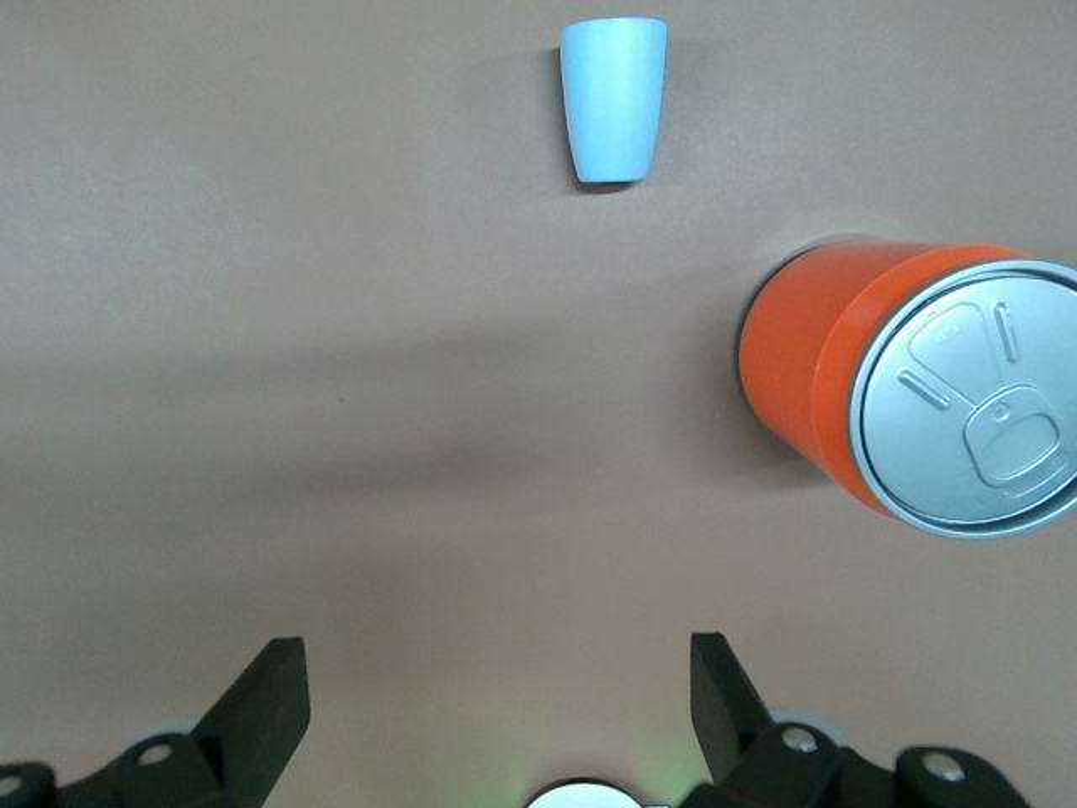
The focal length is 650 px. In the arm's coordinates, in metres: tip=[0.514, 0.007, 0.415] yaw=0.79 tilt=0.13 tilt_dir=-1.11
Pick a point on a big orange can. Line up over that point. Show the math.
Big orange can: pixel (911, 366)
Spot straight below the gripper: (545, 359)
Gap right in the picture ≈ 0.211 m
Gap up in the picture ≈ 0.030 m
Picture right, in the arm's axes = (cos(yaw), sin(yaw)) = (cos(0.79), sin(0.79)) = (0.704, 0.710)
Picture up, in the arm's axes = (-sin(yaw), cos(yaw)) = (-0.710, 0.704)
Move = gap right * picture right + gap up * picture up = 0.211 * (0.704, 0.710) + 0.030 * (-0.710, 0.704) = (0.127, 0.171) m
New position = tip + move = (0.514, 0.007) + (0.127, 0.171) = (0.641, 0.178) m
Distance to move = sqrt(0.127^2 + 0.171^2) = 0.213 m
Lined up to begin with (within 0.02 m)? 0.213 >= 0.02, so no
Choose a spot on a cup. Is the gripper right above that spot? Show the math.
Cup: pixel (611, 58)
Spot straight below the gripper: (545, 359)
Gap right in the picture ≈ 0.050 m
Gap up in the picture ≈ 0.224 m
Picture right, in the arm's axes = (cos(yaw), sin(yaw)) = (cos(0.79), sin(0.79)) = (0.704, 0.710)
Picture up, in the arm's axes = (-sin(yaw), cos(yaw)) = (-0.710, 0.704)
Move = gap right * picture right + gap up * picture up = 0.050 * (0.704, 0.710) + 0.224 * (-0.710, 0.704) = (-0.124, 0.193) m
New position = tip + move = (0.514, 0.007) + (-0.124, 0.193) = (0.390, 0.200) m
Distance to move = sqrt((-0.124)^2 + 0.193^2) = 0.229 m
Lined up (within 0.02 m)? 0.229 >= 0.02, so no
